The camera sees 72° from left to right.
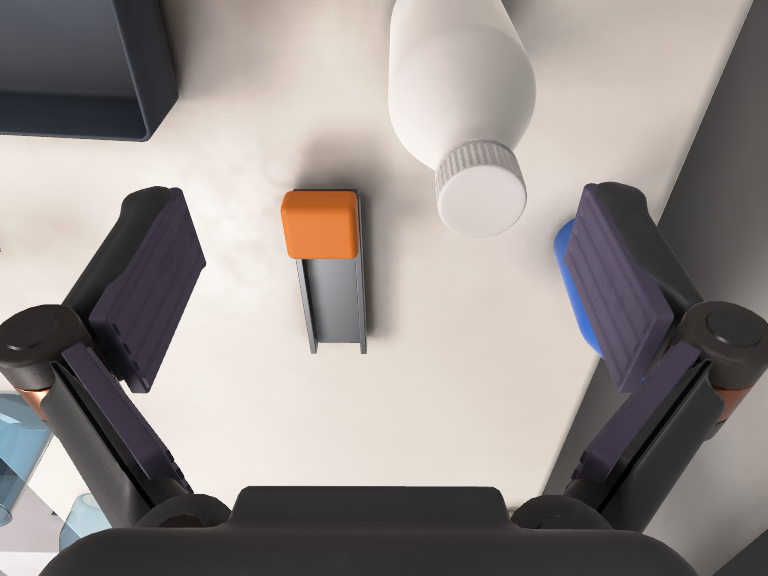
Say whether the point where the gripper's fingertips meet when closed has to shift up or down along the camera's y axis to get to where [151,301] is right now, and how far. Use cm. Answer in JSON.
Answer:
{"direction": "down", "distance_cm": 2.0}

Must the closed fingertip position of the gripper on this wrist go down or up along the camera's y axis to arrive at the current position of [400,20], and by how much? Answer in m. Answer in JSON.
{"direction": "up", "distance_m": 0.125}

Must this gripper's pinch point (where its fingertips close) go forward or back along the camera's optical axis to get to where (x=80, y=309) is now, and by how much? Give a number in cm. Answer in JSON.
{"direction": "back", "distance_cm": 3.6}

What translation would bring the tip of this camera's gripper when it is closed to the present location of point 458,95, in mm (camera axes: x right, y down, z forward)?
(30, -60, 75)

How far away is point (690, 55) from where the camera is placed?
1.129ft

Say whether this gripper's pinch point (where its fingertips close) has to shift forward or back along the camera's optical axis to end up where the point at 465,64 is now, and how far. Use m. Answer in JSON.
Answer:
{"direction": "forward", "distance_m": 0.081}

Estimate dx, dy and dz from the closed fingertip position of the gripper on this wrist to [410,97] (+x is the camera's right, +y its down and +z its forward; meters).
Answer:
(0.012, -0.066, 0.093)

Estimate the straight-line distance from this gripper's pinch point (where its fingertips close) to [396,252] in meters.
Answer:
0.33

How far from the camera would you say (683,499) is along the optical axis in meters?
1.01

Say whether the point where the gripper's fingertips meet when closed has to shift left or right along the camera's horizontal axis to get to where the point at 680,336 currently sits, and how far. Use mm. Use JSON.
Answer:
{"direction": "right", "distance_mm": 53}

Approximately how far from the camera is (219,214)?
1.439 feet

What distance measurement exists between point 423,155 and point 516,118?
0.04 m

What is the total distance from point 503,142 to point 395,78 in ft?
0.22

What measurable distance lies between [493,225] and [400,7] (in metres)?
0.17

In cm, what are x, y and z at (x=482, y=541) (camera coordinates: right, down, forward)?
(1.0, 2.6, 5.5)

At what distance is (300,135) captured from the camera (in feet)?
1.27

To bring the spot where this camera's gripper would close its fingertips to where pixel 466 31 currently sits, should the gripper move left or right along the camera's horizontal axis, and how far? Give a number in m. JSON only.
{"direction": "right", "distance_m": 0.035}

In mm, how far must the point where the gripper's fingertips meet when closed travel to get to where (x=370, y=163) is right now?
279

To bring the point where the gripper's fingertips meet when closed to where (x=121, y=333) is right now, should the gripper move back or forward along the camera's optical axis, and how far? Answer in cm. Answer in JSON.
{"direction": "back", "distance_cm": 3.5}

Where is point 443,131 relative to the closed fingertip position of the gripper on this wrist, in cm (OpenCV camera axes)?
(2.4, -4.6, 7.4)
